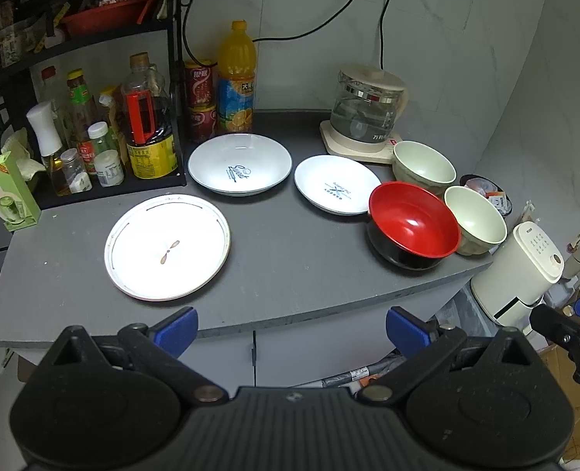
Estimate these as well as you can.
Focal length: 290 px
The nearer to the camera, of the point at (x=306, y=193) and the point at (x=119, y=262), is the point at (x=119, y=262).
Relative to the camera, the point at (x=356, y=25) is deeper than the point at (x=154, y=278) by 0.156 metres.
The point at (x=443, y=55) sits 0.626 metres from the camera.
